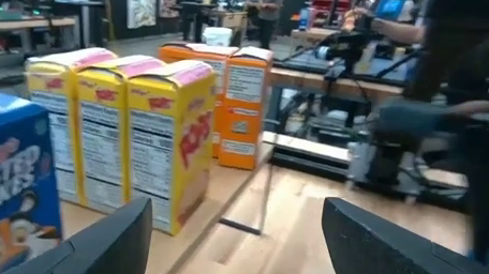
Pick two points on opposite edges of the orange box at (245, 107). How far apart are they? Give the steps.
Actual size ≈ 4.5 cm
Edges: (223, 104), (265, 110)
Apparent size = √((265 − 223)² + (110 − 104)²) = 42 px
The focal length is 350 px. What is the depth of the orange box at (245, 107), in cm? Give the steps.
Distance from the camera = focal length × actual size ÷ apparent size = 350 × 4.5 ÷ 42 = 37.5 cm
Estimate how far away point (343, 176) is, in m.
0.698
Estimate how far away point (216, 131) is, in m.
0.395
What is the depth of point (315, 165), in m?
0.731
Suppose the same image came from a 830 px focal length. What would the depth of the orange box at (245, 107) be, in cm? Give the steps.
Distance from the camera = focal length × actual size ÷ apparent size = 830 × 4.5 ÷ 42 = 88.9 cm
